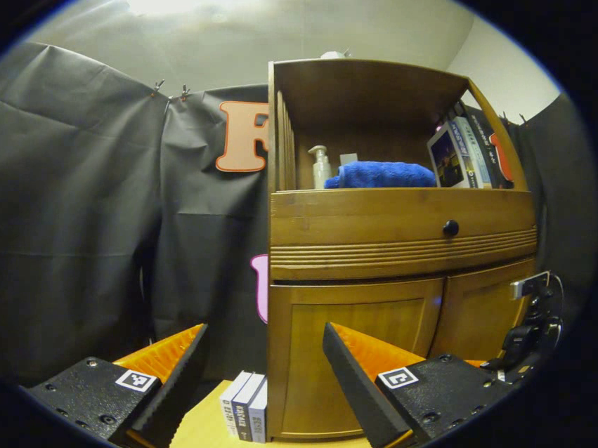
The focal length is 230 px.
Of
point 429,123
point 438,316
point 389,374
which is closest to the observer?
point 389,374

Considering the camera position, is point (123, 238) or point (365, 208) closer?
point (365, 208)

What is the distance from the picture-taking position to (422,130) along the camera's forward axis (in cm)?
66.5

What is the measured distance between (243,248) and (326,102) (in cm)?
56.7

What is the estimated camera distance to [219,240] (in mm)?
620

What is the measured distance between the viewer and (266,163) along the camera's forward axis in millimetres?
734

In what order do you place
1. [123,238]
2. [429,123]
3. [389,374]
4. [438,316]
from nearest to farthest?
[389,374], [438,316], [123,238], [429,123]

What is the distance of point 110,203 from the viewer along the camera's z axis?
1.329ft

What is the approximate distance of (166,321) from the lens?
495 mm

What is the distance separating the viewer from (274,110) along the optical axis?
396mm

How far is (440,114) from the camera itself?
22.16 inches

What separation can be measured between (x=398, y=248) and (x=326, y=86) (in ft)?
1.700

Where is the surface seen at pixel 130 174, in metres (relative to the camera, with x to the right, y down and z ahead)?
(-0.458, -0.157, 0.477)

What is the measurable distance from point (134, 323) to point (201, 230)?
36.4 centimetres

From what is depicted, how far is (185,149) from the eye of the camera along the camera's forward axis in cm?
65.8

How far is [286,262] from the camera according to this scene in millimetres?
312

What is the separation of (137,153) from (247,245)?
1.538ft

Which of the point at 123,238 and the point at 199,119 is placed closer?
the point at 123,238

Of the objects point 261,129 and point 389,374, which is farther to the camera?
point 261,129

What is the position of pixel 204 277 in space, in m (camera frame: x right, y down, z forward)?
(-0.267, 0.176, 0.586)

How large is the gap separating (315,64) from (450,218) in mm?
493

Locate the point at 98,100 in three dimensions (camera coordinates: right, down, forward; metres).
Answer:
(-0.523, -0.389, 0.326)

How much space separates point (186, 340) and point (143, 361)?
0.036 metres
